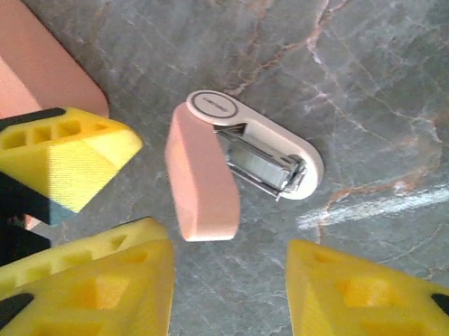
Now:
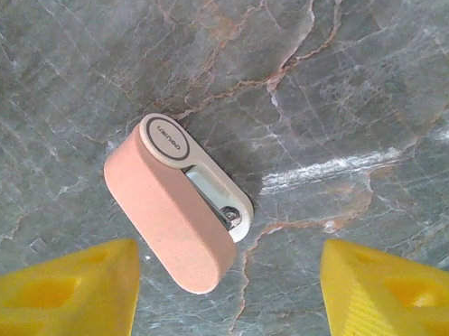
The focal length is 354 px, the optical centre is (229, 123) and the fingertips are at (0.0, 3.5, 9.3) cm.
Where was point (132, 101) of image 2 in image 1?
[197, 85]
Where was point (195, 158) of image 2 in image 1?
[246, 117]
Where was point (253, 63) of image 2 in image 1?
[291, 26]
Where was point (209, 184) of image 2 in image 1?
[268, 140]
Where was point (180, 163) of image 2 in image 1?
[225, 121]
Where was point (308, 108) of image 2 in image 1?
[351, 60]
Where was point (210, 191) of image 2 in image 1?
[271, 146]
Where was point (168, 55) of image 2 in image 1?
[219, 36]
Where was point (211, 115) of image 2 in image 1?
[263, 84]
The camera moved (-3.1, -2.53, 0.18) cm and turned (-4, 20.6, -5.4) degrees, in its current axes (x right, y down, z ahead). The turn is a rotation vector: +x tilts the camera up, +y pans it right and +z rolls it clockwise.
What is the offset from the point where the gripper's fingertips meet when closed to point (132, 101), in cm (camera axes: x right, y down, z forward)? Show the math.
Match in image 1: (197, 85)
Lens distortion: small
Corrected for the turn = (197, 85) rotated by (4, -20.6, 5.4) degrees = (63, 45)
Shift in x = 63 - 132 = -69 px
Pixels from centre = 63 - 229 = -166 px
Depth = (focal length × move right - pixels from centre × move ahead) / shift = (354 × (-3.1) - (-166) × 0.18) / (-69) = (-1097.4 - (-29.88)) / (-69) = -1067.52 / (-69) = 15.5 cm
Right of the camera = (x - centre x) × depth / focal length = (132 - 229) × 15.5 / 354 = -4.2 cm
Down from the camera = (y - centre y) × depth / focal length = (101 - 123) × 15.5 / 354 = -1.0 cm
Offset = (right, down, depth) - fingertips = (-4.2, -1.0, 15.5) - (0.0, 3.5, 9.3) = (-4.2, -4.5, 6.2) cm
Between the fingers? no
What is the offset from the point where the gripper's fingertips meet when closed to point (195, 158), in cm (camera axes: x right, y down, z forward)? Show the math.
Match in image 1: (246, 117)
Lens distortion: small
Corrected for the turn = (246, 117) rotated by (4, -20.6, 5.4) degrees = (117, 87)
Shift in x = 117 - 195 = -78 px
Pixels from centre = 117 - 229 = -112 px
Depth = (focal length × move right - pixels from centre × move ahead) / shift = (354 × (-3.1) - (-112) × 0.18) / (-78) = (-1097.4 - (-20.16)) / (-78) = -1077.24 / (-78) = 13.8 cm
Right of the camera = (x - centre x) × depth / focal length = (195 - 229) × 13.8 / 354 = -1.3 cm
Down from the camera = (y - centre y) × depth / focal length = (158 - 123) × 13.8 / 354 = 1.4 cm
Offset = (right, down, depth) - fingertips = (-1.3, 1.4, 13.8) - (0.0, 3.5, 9.3) = (-1.3, -2.1, 4.5) cm
Between the fingers? no
